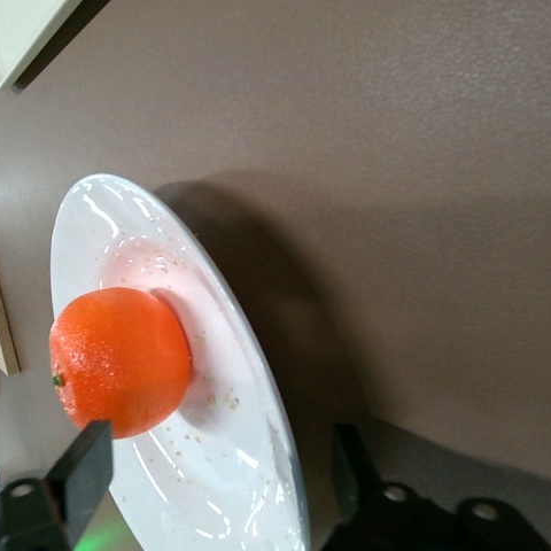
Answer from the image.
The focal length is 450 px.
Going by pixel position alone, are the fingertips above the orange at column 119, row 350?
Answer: No.
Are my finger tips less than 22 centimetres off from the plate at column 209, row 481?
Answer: Yes.
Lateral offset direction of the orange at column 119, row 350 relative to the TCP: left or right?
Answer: left
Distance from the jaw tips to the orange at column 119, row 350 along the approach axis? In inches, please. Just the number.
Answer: 1.4
